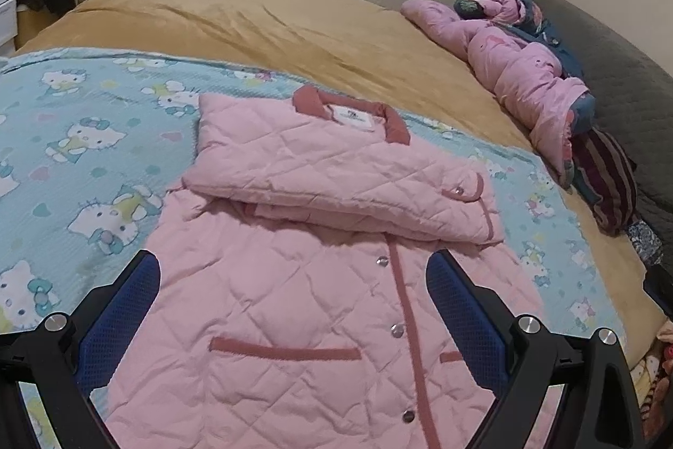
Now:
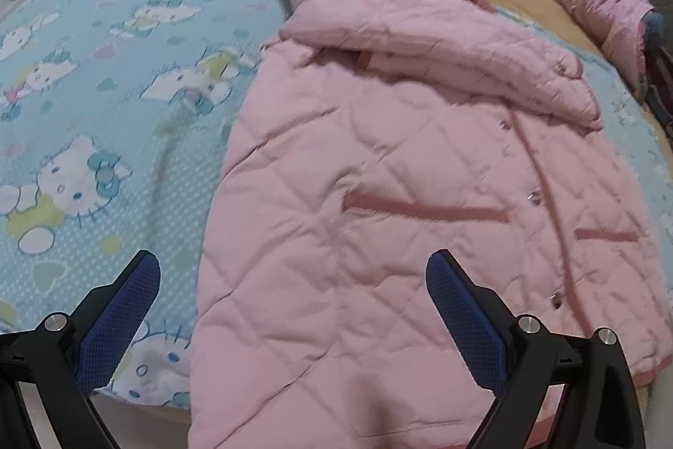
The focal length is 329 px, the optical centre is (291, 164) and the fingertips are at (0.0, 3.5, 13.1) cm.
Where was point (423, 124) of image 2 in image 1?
[292, 274]
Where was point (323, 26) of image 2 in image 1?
[214, 182]
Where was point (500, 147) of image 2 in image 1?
[368, 286]
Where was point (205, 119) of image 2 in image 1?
[116, 259]
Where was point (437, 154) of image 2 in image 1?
[297, 303]
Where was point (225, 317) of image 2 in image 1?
[123, 417]
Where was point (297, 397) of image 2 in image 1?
out of view
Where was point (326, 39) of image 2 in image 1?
[217, 192]
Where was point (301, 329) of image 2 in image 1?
[175, 430]
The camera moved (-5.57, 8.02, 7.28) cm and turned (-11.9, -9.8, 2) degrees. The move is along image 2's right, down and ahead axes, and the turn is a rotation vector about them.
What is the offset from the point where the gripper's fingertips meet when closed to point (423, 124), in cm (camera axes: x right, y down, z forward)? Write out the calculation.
In image 1: (292, 274)
Lens distortion: too large to triangulate
Depth ≈ 27.7 cm
Right of the camera ≈ 11.9 cm
Down from the camera ≈ -3.6 cm
Offset = (right, down, depth) - fingertips = (11.9, -3.6, 27.7) - (0.0, 3.5, 13.1) = (11.9, -7.1, 14.6) cm
Would the fingertips close on that exact spot? no
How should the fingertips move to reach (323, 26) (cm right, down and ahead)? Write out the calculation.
In image 1: (214, 182)
Lens distortion: too large to triangulate
Depth ≈ 30.8 cm
Right of the camera ≈ 3.3 cm
Down from the camera ≈ -13.8 cm
Offset = (right, down, depth) - fingertips = (3.3, -13.8, 30.8) - (0.0, 3.5, 13.1) = (3.3, -17.3, 17.7) cm
Would the fingertips close on that exact spot? no
